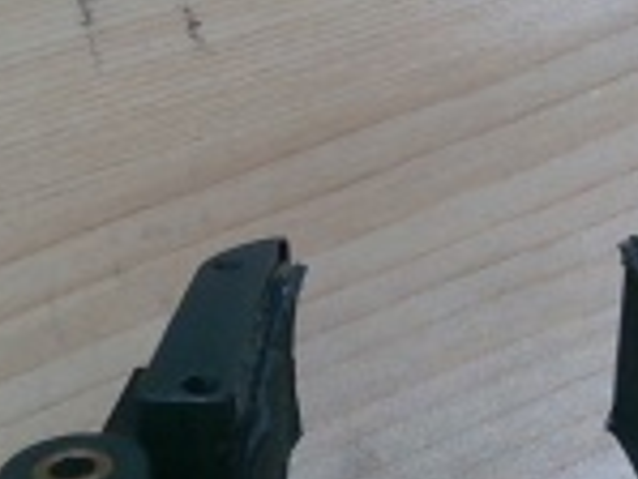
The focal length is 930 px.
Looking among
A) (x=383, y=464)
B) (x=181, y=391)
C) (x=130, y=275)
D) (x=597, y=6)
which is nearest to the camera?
(x=181, y=391)

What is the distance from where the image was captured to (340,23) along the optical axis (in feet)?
0.64

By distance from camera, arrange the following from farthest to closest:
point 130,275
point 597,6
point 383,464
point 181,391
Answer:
1. point 597,6
2. point 130,275
3. point 383,464
4. point 181,391

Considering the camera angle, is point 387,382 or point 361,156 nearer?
point 387,382

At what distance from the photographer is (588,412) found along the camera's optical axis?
5.64 inches

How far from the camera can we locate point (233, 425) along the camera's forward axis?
7.5 cm

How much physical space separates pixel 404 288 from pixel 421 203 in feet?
0.06

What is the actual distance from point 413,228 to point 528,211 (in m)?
0.02

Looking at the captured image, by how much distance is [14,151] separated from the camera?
0.606 ft

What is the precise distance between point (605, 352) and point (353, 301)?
0.04 metres

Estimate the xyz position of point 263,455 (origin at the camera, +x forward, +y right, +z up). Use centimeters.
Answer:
(8.4, -0.5, -2.0)

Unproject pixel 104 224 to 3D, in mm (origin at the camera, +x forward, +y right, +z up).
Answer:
(173, -39, 3)

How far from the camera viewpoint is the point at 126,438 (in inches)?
2.95

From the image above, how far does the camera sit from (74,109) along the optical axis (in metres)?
0.19

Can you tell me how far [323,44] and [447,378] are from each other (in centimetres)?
7.8

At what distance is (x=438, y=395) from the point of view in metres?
0.15

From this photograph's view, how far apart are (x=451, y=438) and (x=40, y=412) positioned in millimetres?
67

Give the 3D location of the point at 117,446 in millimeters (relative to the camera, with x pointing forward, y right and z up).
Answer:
(74, -16, -16)

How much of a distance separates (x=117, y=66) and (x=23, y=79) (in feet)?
0.07

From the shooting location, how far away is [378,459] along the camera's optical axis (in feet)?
0.47

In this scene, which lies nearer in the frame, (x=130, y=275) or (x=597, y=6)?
(x=130, y=275)

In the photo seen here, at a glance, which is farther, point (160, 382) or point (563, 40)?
point (563, 40)

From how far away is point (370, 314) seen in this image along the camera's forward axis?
0.515ft
